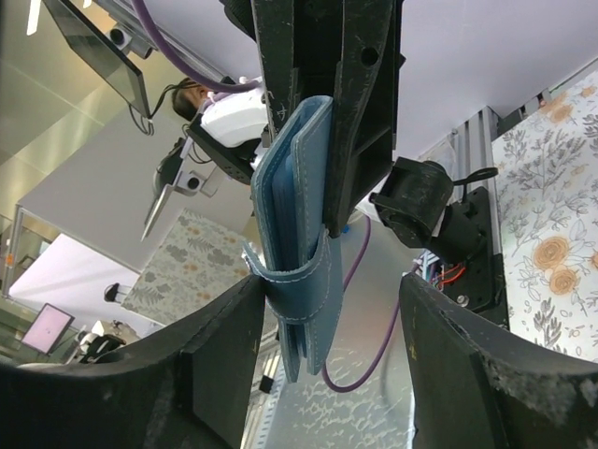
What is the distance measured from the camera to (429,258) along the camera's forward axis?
56.7cm

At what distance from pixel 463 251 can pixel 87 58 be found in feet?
2.48

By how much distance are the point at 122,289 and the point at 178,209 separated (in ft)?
3.71

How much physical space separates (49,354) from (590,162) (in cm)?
347.5

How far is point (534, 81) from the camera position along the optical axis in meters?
0.62

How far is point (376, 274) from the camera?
0.67 m

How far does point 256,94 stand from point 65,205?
207.1cm

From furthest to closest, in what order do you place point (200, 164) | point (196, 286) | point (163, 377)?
point (196, 286) > point (200, 164) > point (163, 377)

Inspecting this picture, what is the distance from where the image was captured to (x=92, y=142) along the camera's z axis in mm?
2319

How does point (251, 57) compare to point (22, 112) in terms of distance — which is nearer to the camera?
point (251, 57)

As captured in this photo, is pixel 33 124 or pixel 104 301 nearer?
pixel 104 301

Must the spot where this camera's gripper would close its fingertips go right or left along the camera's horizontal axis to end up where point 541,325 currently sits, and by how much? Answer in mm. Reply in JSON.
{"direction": "right", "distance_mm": 217}

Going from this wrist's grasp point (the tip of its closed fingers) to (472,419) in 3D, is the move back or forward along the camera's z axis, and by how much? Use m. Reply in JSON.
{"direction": "back", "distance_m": 0.079}

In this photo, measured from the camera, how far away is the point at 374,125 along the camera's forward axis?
207 millimetres

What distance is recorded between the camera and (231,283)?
2316mm

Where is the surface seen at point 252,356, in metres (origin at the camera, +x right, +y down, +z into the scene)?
(-0.014, 0.041, 0.127)

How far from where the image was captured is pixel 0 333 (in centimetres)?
442.2

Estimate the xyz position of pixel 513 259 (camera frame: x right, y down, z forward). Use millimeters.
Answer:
(242, 39, 435)

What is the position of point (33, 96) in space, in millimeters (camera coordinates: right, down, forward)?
(-2038, -983, 3283)

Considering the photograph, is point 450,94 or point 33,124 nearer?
point 450,94

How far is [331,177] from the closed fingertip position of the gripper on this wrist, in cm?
4.3

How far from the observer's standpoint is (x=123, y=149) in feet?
7.76

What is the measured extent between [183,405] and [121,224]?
7.628 ft

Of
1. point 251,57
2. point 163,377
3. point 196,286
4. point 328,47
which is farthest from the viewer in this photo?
point 196,286

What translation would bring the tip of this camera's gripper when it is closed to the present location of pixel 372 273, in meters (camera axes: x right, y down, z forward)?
(0.115, 0.065, 0.541)

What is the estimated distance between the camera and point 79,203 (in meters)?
2.17

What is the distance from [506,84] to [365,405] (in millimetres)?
548
